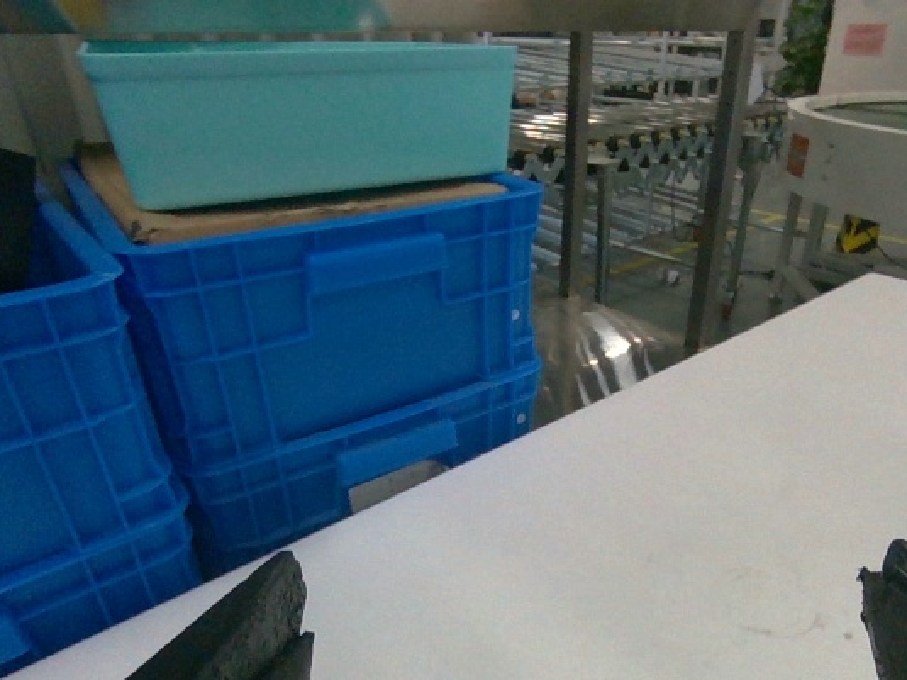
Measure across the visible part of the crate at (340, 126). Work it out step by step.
Physical span: about 29.8 cm
Edges: (107, 126), (507, 126)
Span in the image = 507 - 107 = 400 px
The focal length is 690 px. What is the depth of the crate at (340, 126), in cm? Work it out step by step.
Depth = focal length * physical span / span in the image = 690 * 29.8 / 400 = 51.4 cm
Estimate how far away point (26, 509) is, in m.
0.382
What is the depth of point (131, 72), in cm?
43.6
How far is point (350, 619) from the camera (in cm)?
42.8
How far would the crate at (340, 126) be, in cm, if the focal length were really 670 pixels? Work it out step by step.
Depth = focal length * physical span / span in the image = 670 * 29.8 / 400 = 49.9 cm
